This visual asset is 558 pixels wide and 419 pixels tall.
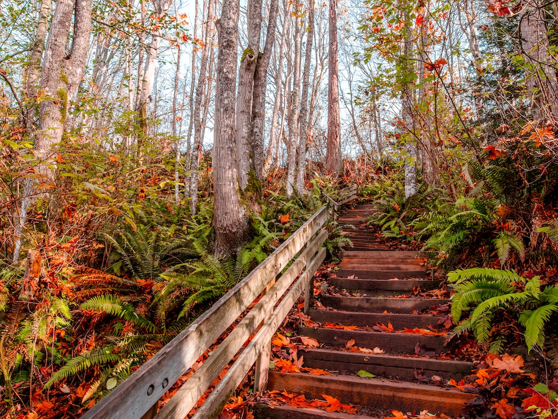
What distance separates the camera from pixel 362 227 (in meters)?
9.60

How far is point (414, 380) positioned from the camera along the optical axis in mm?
3346

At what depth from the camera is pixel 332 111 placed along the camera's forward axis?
1406 cm

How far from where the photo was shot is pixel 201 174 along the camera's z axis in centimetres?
1273

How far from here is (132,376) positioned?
159cm

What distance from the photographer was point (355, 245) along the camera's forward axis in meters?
7.98

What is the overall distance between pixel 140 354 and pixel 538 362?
4065mm

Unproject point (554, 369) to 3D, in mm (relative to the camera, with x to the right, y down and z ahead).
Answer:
(2399, 1393, 2924)

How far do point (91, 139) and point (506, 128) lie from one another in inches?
226

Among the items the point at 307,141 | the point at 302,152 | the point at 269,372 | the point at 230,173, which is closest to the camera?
the point at 269,372

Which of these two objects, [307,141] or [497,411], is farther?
[307,141]

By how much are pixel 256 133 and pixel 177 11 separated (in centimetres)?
1281

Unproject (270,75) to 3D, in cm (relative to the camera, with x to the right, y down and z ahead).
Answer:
(-61, -904, 2253)

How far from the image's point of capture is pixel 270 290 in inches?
140

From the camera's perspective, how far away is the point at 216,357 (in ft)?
8.13

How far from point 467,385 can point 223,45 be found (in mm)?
6100

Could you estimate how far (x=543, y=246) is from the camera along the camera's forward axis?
3862 millimetres

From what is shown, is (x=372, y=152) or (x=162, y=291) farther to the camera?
(x=372, y=152)

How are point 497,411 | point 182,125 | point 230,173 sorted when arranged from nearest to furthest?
point 497,411 < point 230,173 < point 182,125

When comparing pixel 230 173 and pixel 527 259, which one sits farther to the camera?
pixel 230 173

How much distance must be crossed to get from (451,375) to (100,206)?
4759 millimetres

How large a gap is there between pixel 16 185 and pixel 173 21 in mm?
6809

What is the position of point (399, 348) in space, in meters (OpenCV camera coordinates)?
(1.40, 1.61, 3.89)
